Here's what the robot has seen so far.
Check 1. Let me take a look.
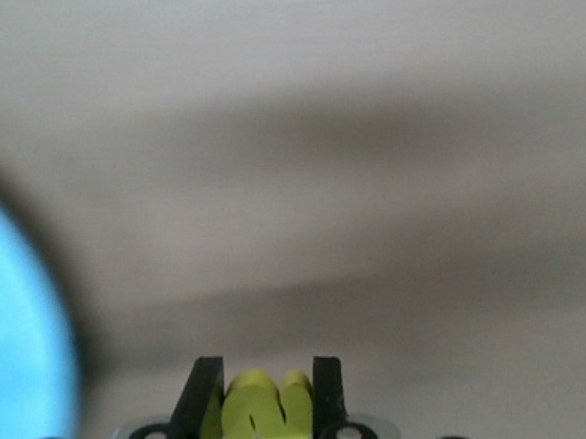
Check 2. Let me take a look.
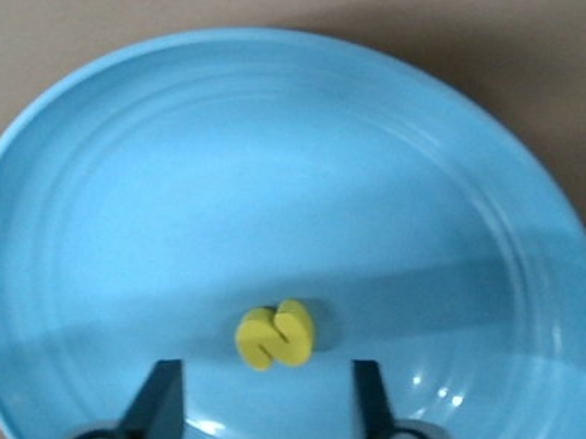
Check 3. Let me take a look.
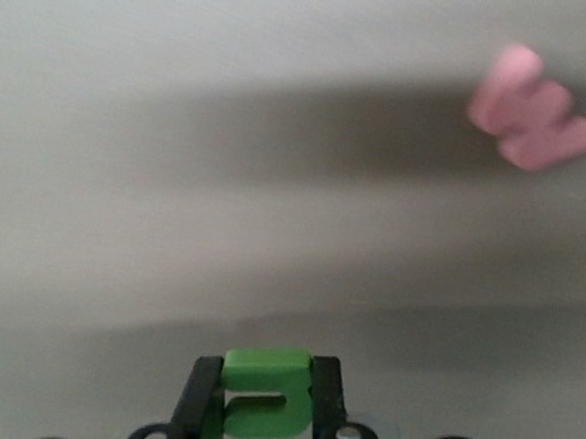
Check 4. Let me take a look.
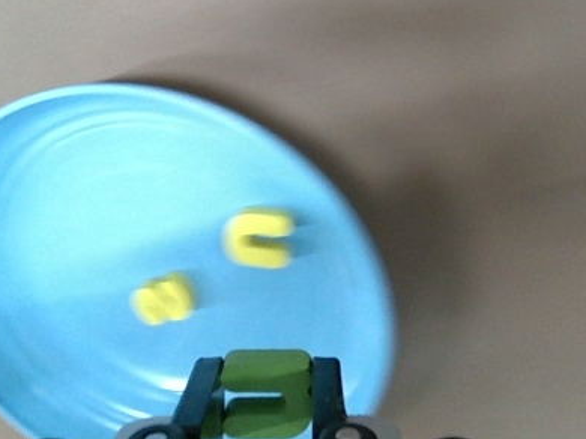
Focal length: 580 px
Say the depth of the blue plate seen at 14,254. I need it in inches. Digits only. 10.0
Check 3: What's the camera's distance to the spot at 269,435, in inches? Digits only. 6.3
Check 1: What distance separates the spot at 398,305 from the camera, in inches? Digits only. 9.0
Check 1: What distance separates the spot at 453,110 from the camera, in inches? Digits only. 8.1
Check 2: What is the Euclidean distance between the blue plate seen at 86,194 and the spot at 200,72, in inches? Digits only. 2.2
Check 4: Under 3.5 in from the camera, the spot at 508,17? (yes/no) no
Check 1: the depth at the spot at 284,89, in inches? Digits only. 8.1
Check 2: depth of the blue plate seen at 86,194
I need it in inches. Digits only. 7.1
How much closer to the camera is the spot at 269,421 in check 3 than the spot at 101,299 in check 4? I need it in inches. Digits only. 4.1
